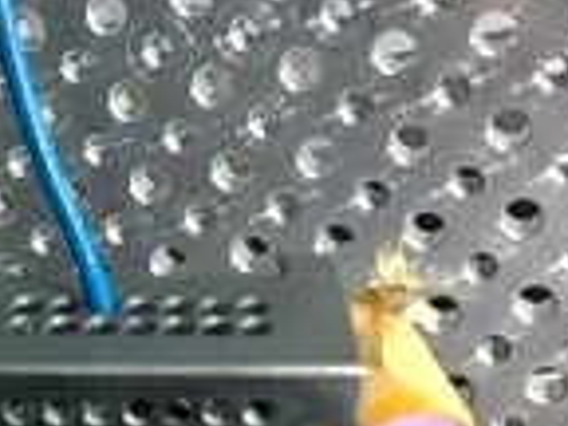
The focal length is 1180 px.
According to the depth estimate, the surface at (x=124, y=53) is 263 mm from the camera.
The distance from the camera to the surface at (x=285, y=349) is 113 mm.
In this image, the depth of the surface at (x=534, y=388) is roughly 277 mm.
